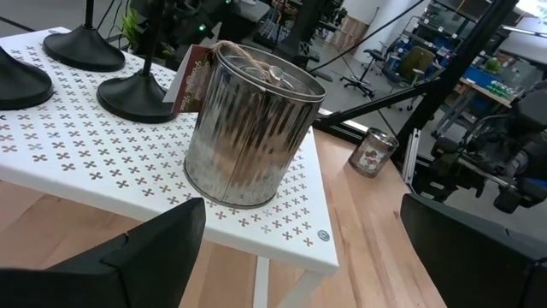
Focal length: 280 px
Prompt: How much more remote from the camera is the surface at 134,168 than the surface at 432,244?
Response: 9.9 centimeters.

Prompt: Distance between the surface at 230,287 and the surface at 25,268 please
Response: 18.1 centimeters.

Prompt: If you stretched a string from the surface at 286,106 straight to the surface at 432,244, how long would it be?
Response: 9.8 centimeters.

